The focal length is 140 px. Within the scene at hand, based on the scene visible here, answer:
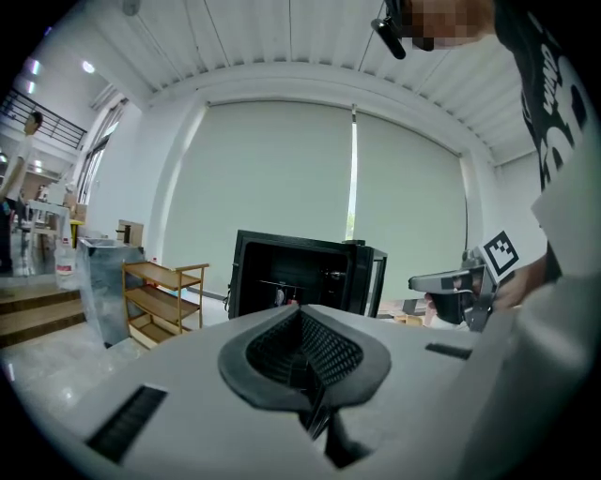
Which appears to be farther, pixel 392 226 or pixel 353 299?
pixel 392 226

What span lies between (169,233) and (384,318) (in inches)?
91.36

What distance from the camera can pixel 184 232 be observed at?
1153mm

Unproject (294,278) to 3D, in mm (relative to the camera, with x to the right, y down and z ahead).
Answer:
(-27, 210, 722)

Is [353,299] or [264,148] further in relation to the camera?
[264,148]

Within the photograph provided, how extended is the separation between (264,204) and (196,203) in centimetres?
68.5

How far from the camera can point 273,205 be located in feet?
3.870

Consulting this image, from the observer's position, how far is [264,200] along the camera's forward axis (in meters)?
1.180

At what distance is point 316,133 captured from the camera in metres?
1.211

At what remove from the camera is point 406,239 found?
1167mm

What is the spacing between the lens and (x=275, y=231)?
1.175 m

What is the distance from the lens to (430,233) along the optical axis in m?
1.173

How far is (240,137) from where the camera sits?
120.0 centimetres

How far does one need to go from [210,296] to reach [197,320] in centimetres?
29.1

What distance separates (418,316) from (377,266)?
1192 millimetres

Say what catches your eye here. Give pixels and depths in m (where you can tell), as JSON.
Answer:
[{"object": "metal bin", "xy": [99, 287]}, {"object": "fridge", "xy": [301, 280], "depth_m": 0.722}]

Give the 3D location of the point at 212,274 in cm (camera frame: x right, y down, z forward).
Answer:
(-79.3, 32.5, 115.8)
